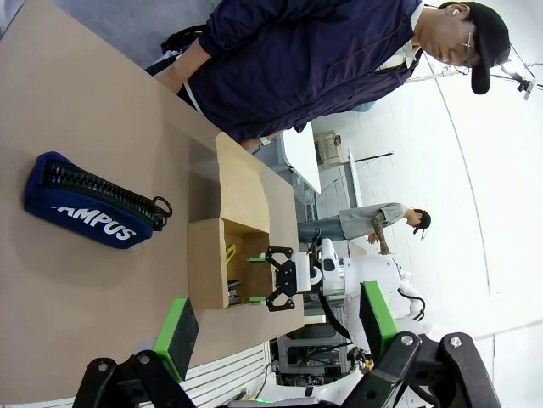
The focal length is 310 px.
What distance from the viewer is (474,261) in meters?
3.314

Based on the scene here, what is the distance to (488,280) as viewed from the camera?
10.385 ft

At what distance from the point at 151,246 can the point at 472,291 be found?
4001 mm

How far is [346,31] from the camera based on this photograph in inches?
22.78

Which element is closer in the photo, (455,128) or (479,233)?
(479,233)

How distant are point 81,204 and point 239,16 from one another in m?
0.509

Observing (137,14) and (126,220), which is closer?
(126,220)

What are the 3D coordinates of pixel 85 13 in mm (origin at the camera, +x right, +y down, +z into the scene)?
(-971, -1013, 1149)

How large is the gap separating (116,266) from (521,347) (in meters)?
4.436

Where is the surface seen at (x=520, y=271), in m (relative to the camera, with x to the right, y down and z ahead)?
(3.180, 0.805, 2.956)

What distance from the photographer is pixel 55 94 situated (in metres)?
0.366

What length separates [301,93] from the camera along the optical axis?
0.704m

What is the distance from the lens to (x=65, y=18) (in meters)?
0.371

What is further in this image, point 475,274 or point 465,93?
point 465,93

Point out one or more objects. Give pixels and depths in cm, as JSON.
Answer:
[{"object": "box", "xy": [207, 263], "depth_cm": 59.6}]

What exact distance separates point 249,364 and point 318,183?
1078 millimetres

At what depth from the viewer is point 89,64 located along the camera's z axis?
0.431 meters

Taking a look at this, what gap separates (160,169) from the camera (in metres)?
0.585
